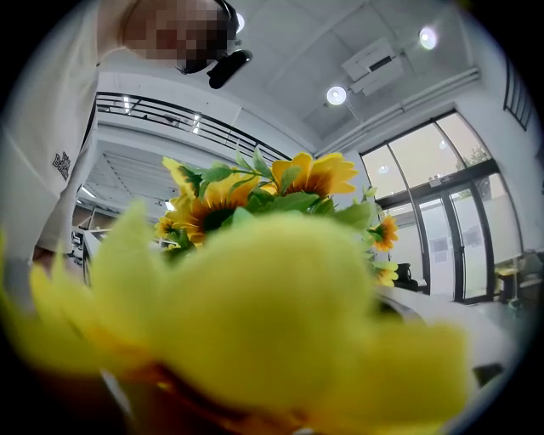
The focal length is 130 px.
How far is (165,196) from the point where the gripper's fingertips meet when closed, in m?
3.562

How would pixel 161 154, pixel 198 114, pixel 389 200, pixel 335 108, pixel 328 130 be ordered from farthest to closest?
pixel 328 130 > pixel 335 108 > pixel 389 200 > pixel 198 114 > pixel 161 154

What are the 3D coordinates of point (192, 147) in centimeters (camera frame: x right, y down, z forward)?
(-110.8, -98.4, 150.8)

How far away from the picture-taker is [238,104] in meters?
2.460

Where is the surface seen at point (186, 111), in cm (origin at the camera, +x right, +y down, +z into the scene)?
(-153.2, -191.0, 167.0)

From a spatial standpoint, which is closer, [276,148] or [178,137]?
[178,137]

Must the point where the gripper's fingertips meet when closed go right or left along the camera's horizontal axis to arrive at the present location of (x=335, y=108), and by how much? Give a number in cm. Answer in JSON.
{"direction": "right", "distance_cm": 182.2}

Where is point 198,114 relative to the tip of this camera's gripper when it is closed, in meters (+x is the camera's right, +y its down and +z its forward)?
(-1.318, -1.929, 1.666)

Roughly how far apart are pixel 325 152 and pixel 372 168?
1.432 m

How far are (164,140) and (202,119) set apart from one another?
98.6cm

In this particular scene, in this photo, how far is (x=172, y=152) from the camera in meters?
1.353

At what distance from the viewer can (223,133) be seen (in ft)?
6.828

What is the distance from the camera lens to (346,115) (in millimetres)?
2874

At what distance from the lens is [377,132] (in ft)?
7.998

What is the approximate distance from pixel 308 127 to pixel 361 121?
5.172ft

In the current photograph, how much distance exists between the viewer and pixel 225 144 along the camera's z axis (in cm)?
207.4

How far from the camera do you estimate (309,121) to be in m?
3.315

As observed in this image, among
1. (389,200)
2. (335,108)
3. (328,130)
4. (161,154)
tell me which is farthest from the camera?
(328,130)

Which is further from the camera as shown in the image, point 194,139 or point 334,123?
point 334,123

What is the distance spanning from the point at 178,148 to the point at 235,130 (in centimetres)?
120.8

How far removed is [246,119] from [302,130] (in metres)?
1.686

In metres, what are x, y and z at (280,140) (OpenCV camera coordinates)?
(0.215, -1.928, 2.937)

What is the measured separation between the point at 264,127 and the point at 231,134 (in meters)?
1.066

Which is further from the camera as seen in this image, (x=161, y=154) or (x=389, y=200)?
(x=389, y=200)

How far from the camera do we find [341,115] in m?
2.926

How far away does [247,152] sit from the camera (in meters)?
2.266
